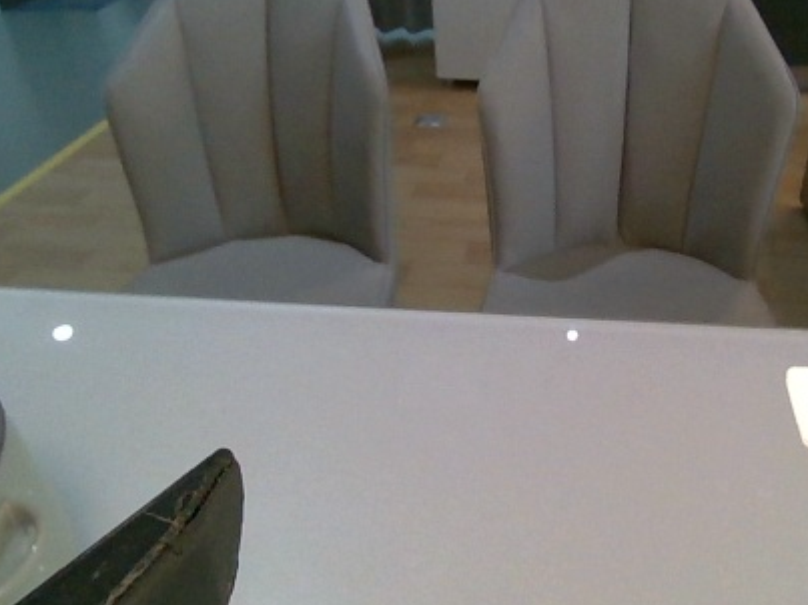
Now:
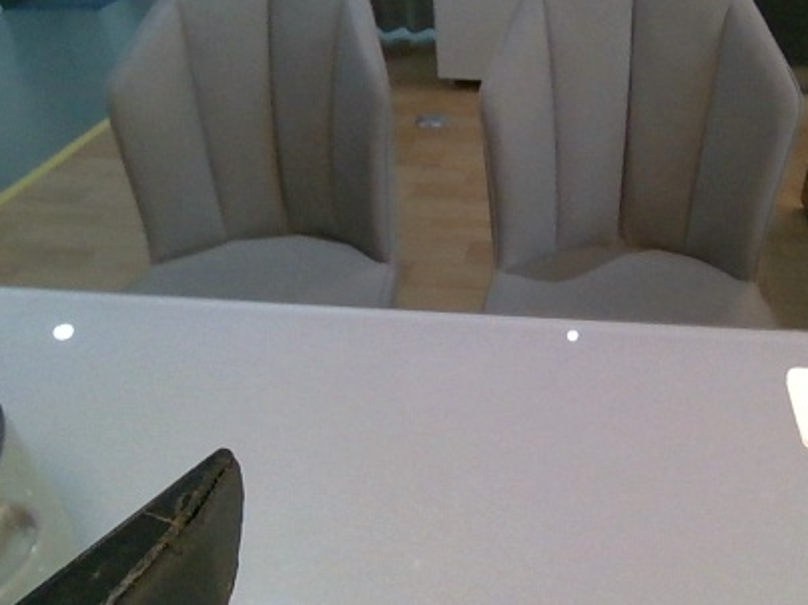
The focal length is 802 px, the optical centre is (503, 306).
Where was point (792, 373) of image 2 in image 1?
[792, 372]
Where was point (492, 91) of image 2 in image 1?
[490, 90]
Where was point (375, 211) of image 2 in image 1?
[374, 211]
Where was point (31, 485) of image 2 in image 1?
[31, 485]
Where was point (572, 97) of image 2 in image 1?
[570, 96]
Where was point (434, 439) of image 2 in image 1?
[432, 438]
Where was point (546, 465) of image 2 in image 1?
[545, 464]
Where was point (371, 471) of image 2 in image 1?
[371, 470]
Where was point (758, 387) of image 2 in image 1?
[758, 386]
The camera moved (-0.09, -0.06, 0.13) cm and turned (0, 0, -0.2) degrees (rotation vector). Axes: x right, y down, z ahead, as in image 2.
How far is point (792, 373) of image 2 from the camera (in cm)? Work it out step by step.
In image 1: (792, 372)
Lens distortion: small
Corrected for the turn = (792, 372) rotated by (0, 0, 0.2) degrees = (792, 373)
Disparity in x = 792 - 792 = 0 px, too small to triangulate
Estimated depth ≈ 70.2 cm
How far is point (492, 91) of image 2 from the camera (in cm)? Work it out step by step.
In image 1: (490, 90)
Lens distortion: small
Corrected for the turn = (490, 90) rotated by (0, 0, 0.2) degrees = (491, 90)
Disparity in x = 491 - 492 = -1 px, too small to triangulate
Estimated depth ≈ 118.3 cm
